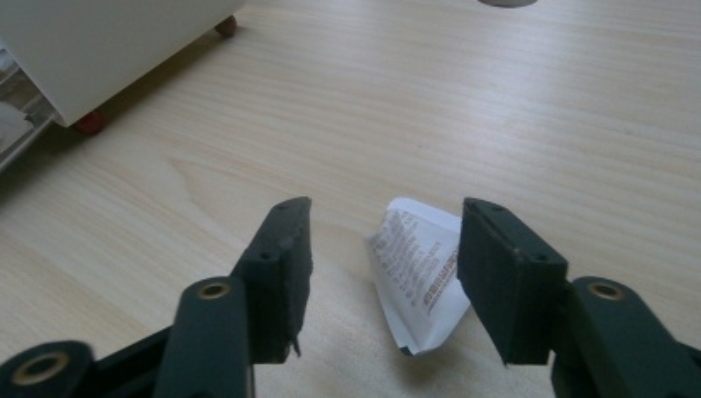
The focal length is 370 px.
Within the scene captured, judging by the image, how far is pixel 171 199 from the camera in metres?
0.174

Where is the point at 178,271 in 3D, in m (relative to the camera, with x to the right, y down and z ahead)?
(-0.069, 0.029, 0.148)

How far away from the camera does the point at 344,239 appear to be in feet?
0.497

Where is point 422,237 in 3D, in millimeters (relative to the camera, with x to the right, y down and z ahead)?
(26, 14, 135)

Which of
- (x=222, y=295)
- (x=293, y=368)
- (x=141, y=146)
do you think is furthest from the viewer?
(x=141, y=146)

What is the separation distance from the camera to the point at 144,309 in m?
0.139

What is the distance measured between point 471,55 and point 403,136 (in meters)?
0.090

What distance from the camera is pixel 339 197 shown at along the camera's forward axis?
16.6 cm

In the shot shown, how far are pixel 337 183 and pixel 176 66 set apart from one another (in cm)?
16.3

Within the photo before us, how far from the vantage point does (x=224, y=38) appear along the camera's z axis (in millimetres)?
274

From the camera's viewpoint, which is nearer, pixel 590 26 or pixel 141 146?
pixel 141 146

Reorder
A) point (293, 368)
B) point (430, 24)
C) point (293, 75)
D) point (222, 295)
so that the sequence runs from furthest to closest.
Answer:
point (430, 24) → point (293, 75) → point (293, 368) → point (222, 295)

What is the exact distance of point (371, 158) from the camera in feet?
0.592

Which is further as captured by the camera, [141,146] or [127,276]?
[141,146]

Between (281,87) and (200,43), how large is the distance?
95 millimetres

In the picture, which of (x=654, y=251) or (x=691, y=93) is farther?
(x=691, y=93)

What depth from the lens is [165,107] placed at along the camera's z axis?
0.222 m

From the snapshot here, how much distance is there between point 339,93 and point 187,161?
9.3 cm

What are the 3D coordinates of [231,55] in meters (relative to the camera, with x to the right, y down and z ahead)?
(-0.084, -0.101, 0.257)

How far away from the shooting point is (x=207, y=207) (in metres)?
0.169

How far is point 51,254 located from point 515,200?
0.202 m

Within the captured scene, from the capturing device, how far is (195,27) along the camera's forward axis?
0.774 feet

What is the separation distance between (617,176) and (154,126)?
9.38 inches
